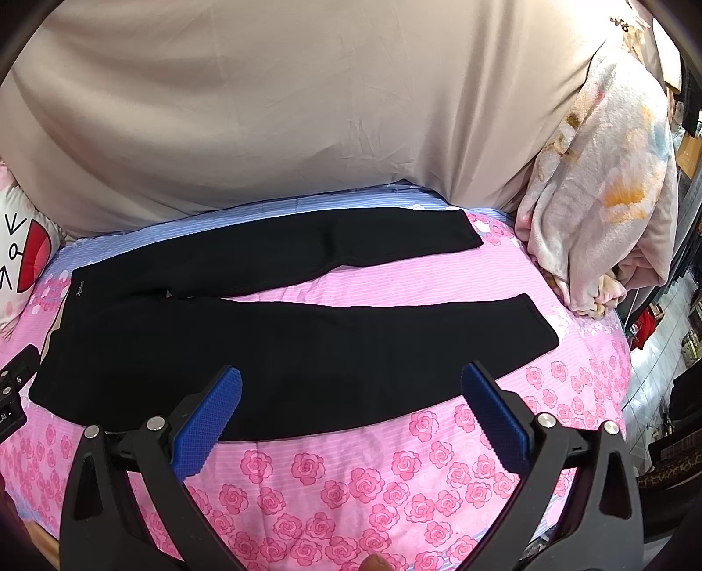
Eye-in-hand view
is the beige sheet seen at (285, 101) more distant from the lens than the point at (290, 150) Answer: no
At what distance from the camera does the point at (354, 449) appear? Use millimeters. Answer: approx. 252 millimeters
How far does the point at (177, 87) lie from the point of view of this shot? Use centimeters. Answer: approx. 23.8 centimeters
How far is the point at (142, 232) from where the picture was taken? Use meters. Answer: approx. 0.474 meters
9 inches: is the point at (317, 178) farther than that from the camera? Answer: yes
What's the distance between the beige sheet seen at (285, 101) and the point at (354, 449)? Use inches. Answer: approx. 17.6 inches
